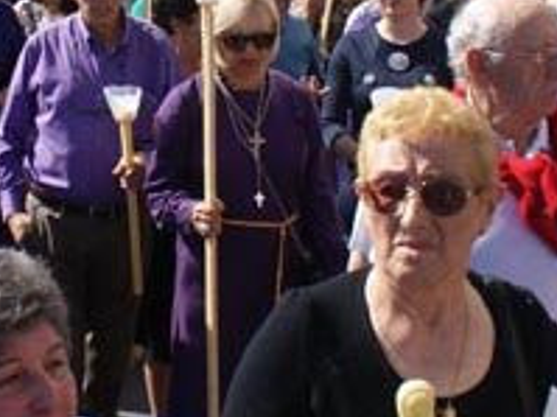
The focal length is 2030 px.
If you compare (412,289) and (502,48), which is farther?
(502,48)

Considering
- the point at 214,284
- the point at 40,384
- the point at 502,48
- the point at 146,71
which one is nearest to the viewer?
the point at 40,384

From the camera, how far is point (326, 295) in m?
3.26

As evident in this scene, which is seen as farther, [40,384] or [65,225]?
[65,225]

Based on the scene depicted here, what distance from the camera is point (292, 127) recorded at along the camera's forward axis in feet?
19.4

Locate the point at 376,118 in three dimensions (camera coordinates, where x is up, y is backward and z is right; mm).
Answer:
(147, -3359, 161)

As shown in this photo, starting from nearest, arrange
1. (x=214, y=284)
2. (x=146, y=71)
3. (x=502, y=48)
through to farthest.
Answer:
(x=502, y=48), (x=214, y=284), (x=146, y=71)

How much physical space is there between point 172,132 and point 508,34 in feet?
5.93

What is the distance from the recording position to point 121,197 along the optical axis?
6.50 metres

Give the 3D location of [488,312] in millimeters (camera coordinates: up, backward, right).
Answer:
(-169, -3355, 343)

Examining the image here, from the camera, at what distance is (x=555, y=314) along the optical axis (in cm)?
439

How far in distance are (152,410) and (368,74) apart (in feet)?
4.58

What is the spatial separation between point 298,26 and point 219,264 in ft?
10.2

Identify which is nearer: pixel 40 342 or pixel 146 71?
pixel 40 342

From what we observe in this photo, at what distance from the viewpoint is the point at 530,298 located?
346cm

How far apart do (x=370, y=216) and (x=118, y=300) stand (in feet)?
11.0

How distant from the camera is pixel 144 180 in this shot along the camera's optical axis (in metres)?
6.21

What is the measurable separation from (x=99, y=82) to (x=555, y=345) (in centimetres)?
344

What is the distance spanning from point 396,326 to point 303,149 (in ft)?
8.90

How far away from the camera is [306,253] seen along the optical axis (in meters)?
5.96

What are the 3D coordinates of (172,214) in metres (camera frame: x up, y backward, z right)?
(-0.02, -5.84, -0.31)

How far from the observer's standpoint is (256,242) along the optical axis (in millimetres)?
5848

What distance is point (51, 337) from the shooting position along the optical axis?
105 inches
